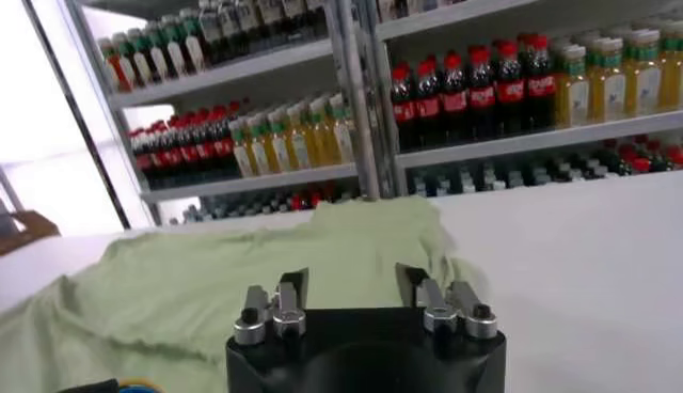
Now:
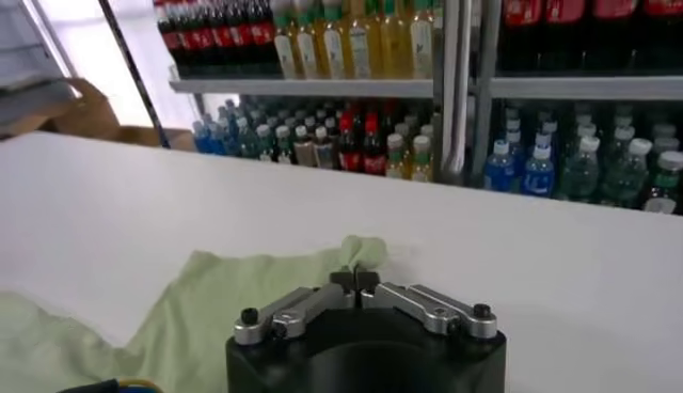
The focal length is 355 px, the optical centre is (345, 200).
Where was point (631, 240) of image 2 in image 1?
[449, 204]
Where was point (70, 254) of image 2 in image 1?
[140, 279]
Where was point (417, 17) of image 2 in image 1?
[337, 123]
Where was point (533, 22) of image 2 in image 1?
[411, 118]
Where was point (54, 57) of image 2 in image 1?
[0, 195]
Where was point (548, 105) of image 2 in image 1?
[442, 171]
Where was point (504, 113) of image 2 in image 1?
[413, 180]
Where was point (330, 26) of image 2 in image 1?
[276, 135]
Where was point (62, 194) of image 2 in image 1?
[109, 259]
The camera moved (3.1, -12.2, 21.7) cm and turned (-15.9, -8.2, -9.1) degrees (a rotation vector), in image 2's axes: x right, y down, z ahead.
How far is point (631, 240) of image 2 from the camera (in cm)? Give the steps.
In image 1: (449, 204)
Lens distortion: small
With the camera's turn undone = (449, 204) rotated by (15.9, 8.2, 9.1) degrees = (517, 123)
Shift in y = 123 - 240 = -117 px
Pixels from centre = 123 - 200 = -77 px
Depth = (focal length * move down - pixels from centre * move ahead) / shift = (355 * (-12.2) - (-77) * 21.7) / (-117) = (-4331 - (-1670.9)) / (-117) = -2660.1 / (-117) = 22.7 cm
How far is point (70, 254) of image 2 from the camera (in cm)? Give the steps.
In image 1: (140, 279)
Lens distortion: small
With the camera's turn undone = (140, 279) rotated by (15.9, 8.2, 9.1) degrees = (203, 151)
Shift in x = 203 - 70 = 133 px
Pixels from centre = 203 - 345 = -142 px
Depth = (focal length * move right - pixels from centre * move ahead) / shift = (355 * 3.1 - (-142) * 21.7) / 133 = (1100.5 - (-3081.4)) / 133 = 4181.9 / 133 = 31.4 cm
